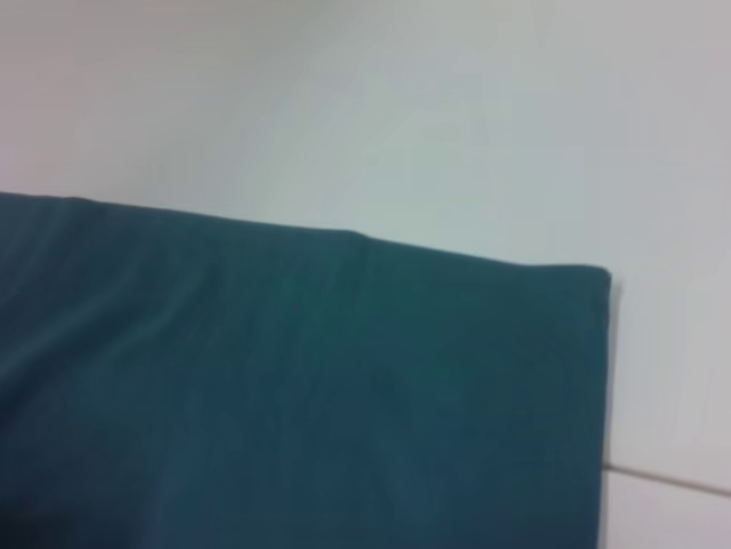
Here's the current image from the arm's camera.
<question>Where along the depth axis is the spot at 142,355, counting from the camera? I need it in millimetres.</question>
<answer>387 millimeters.</answer>
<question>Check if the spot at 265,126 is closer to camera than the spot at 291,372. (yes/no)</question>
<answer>No.</answer>
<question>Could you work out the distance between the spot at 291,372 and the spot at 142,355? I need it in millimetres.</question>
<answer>84 millimeters.</answer>
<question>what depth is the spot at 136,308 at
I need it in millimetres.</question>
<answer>410 millimeters.</answer>
